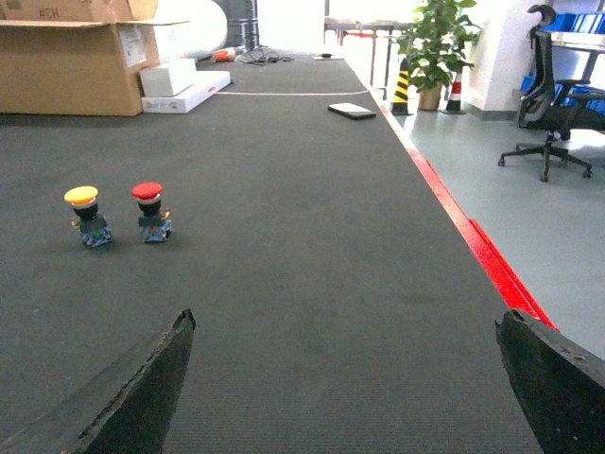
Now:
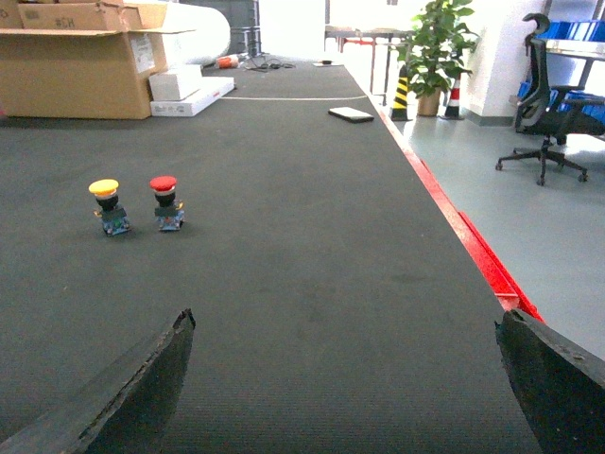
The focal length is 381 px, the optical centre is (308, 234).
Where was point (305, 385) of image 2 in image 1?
[303, 433]
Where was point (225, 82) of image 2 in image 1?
[221, 77]
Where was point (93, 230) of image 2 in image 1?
[70, 241]
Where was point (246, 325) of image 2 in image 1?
[236, 357]
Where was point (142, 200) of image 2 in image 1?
[126, 206]
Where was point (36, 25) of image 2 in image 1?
[18, 15]
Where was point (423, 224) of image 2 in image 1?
[432, 234]
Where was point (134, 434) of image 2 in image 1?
on the gripper
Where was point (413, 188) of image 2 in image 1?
[419, 192]
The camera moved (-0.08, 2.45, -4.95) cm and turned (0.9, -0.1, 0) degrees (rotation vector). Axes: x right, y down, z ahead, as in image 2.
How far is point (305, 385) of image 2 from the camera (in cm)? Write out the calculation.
Match in image 1: (303, 433)
Lens distortion: small
With the camera's turn undone = (303, 433) rotated by (-0.9, 0.1, 0) degrees = (304, 441)
Parallax in y = 441 - 385 = 56 px
Pixels from centre = 441 - 234 = 207 px
Depth = (focal length × move down - pixels from centre × move ahead) / parallax = (381 × 2.45 - 207 × (-4.95)) / 56 = (933.45 - (-1024.65)) / 56 = 1958.1 / 56 = 35.0 cm
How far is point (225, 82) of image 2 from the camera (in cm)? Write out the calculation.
Match in image 1: (221, 77)
Lens distortion: small
With the camera's turn undone = (221, 77) rotated by (-0.9, 0.1, 0) degrees = (222, 84)
Parallax in x = 222 - 225 = -3 px, too small to triangulate
Depth ≈ 156.6 cm
